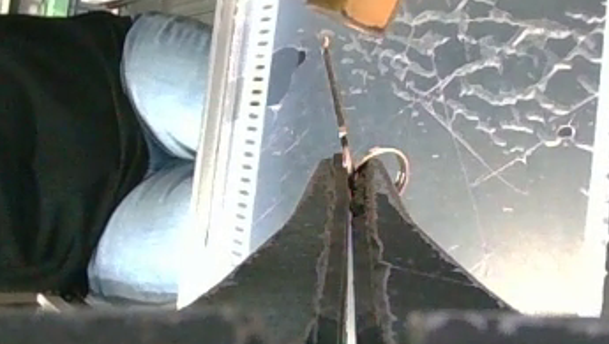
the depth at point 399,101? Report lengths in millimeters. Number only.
506
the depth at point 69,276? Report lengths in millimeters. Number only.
968
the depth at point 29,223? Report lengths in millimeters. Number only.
929
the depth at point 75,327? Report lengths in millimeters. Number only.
36
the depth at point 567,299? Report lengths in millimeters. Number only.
385
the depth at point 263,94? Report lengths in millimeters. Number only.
661
